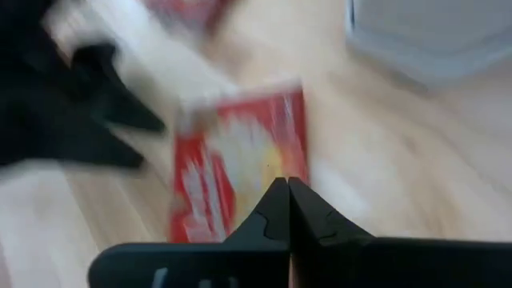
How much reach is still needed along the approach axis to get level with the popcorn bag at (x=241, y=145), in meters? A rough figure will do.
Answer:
The forward offset of the popcorn bag at (x=241, y=145) from the gripper's fingertips along the gripper's axis is 0.07m.
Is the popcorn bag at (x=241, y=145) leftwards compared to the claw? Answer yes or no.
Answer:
yes
